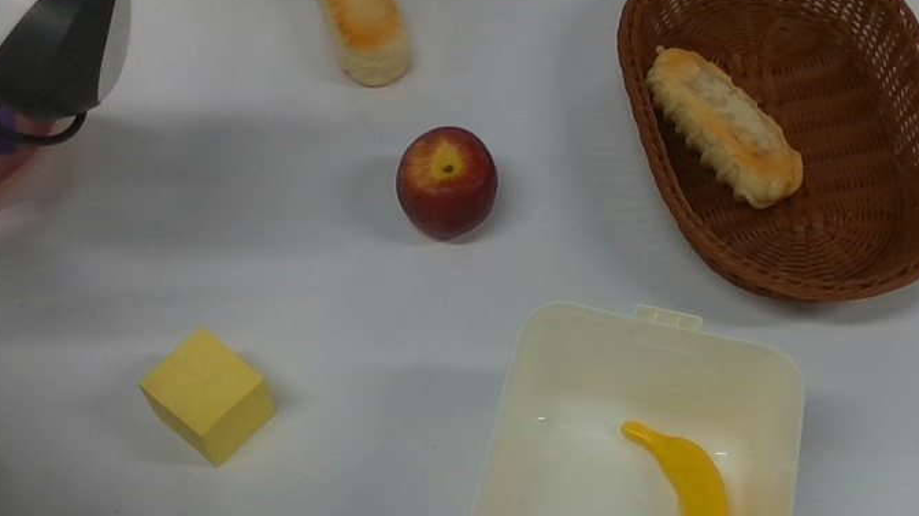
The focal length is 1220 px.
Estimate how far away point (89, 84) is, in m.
0.678
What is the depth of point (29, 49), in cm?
65.1
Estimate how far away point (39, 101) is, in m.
0.673
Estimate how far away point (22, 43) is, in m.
0.649
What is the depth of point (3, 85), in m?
0.668
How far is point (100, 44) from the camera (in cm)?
66.8
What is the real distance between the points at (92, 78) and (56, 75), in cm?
2.2
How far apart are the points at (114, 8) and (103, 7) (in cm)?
0.9
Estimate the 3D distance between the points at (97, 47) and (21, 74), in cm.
4.3
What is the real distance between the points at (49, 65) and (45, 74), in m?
0.007
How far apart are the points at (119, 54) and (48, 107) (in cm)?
5.0
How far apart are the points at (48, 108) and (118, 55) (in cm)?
4.9
